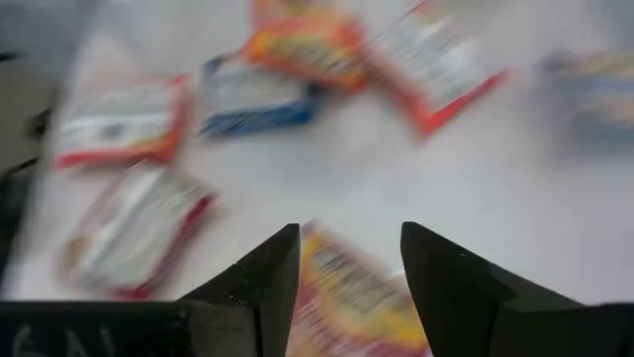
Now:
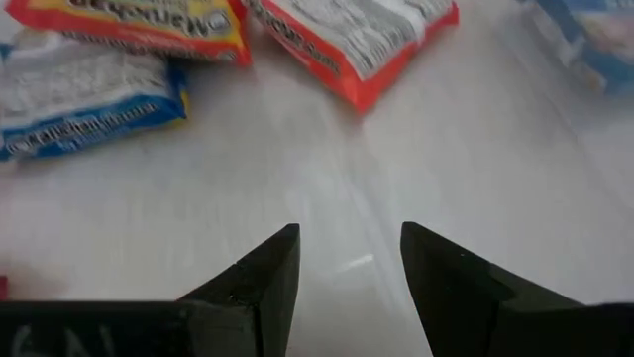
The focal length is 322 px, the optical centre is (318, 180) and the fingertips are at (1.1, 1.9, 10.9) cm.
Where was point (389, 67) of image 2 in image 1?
[451, 106]
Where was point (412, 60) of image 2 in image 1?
[468, 104]
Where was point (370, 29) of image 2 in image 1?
[443, 80]
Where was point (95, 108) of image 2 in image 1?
[259, 109]
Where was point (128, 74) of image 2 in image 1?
[282, 91]
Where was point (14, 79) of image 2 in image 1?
[218, 85]
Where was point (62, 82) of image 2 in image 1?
[245, 90]
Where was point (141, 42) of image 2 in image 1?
[298, 73]
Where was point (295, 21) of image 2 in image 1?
[394, 70]
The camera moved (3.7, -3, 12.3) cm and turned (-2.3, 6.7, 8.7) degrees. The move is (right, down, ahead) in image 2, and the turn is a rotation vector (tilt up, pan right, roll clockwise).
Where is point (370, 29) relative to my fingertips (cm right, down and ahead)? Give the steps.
Same point in image 1: (443, 80)
Lens distortion: small
With the camera's turn undone = (443, 80) rotated by (2.3, -6.7, -8.7) degrees = (386, 55)
Parallax in y = 55 − 29 = 26 px
Pixels from centre = 55 − 180 = -125 px
Depth = (focal length × move down − pixels from centre × move ahead) / parallax = (322 × (-3) − (-125) × 12.3) / 26 = (-966 − (-1537.5)) / 26 = 571.5 / 26 = 22.0 cm
Right of the camera ≈ 3.7 cm
Down from the camera ≈ -10.5 cm
Offset = (right, down, depth) − fingertips = (3.7, -10.5, 22.0) − (1.1, 1.9, 10.9) = (2.6, -12.4, 11.1) cm
Would the fingertips close on that exact spot? no
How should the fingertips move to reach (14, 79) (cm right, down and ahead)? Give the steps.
Same point in image 1: (218, 85)
Lens distortion: small
With the camera's turn undone = (218, 85) rotated by (2.3, -6.7, -8.7) degrees = (158, 86)
Parallax in x = 158 − 14 = 144 px
Pixels from centre = 158 − 318 = -160 px
Depth = (focal length × move right − pixels from centre × move ahead) / parallax = (322 × 3.7 − (-160) × 12.3) / 144 = (1191.4 − (-1968)) / 144 = 3159.4 / 144 = 21.9 cm
Right of the camera ≈ -20.9 cm
Down from the camera ≈ -6.9 cm
Offset = (right, down, depth) − fingertips = (-20.9, -6.9, 21.9) − (1.1, 1.9, 10.9) = (-22.0, -8.8, 11.0) cm
Would the fingertips close on that exact spot? no
